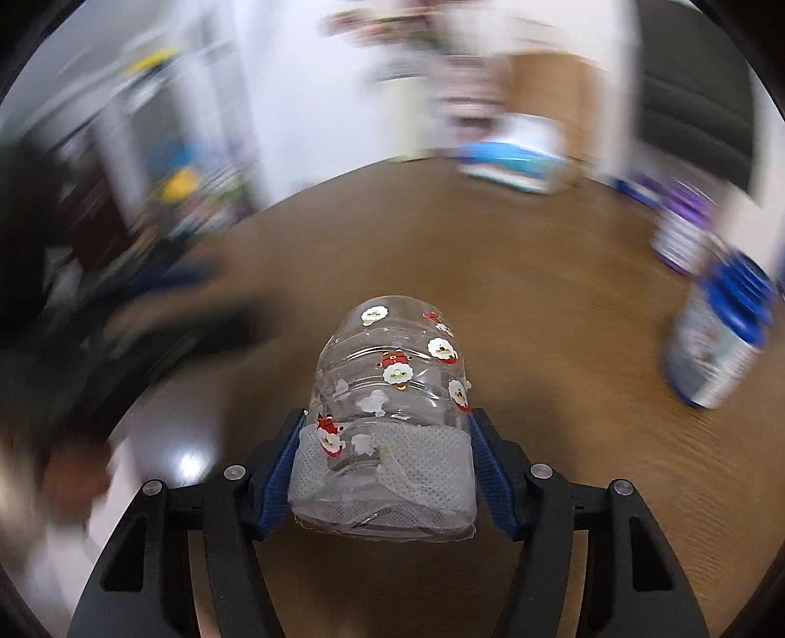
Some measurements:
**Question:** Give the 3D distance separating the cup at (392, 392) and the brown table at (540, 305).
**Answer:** 15.9 centimetres

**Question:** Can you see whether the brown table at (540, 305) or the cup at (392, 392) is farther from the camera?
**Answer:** The brown table

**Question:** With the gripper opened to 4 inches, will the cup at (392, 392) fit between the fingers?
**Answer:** Yes

